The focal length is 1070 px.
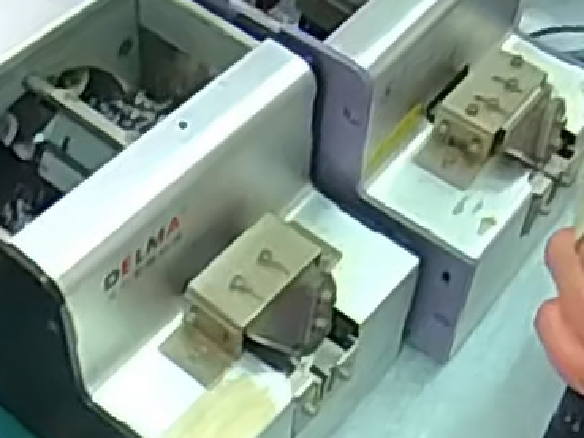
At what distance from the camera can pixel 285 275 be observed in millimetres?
374

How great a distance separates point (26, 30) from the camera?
384mm

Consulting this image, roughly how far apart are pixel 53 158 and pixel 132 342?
2.85 inches

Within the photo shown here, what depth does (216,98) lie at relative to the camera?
1.199ft

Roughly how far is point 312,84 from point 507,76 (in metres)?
0.10

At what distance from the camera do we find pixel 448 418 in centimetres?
44.9

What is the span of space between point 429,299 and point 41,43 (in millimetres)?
182

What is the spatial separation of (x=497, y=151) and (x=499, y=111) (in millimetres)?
19

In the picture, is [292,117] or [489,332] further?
[489,332]

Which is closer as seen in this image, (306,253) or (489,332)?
(306,253)

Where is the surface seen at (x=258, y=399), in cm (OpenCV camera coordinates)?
(-1.1, 6.1, 36.9)

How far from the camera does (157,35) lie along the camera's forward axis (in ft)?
1.38

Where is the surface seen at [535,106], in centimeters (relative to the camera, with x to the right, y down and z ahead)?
(10.0, -4.6, 43.8)

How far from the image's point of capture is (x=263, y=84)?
0.38 metres

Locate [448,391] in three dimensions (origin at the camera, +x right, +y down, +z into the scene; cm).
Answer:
(6.6, 7.3, 45.7)

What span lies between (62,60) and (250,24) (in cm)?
7.2

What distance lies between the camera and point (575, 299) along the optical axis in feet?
1.11

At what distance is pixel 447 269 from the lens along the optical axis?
41.9 cm

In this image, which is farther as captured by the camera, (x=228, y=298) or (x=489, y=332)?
(x=489, y=332)

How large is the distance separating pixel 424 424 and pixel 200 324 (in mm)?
123

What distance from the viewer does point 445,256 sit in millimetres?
416
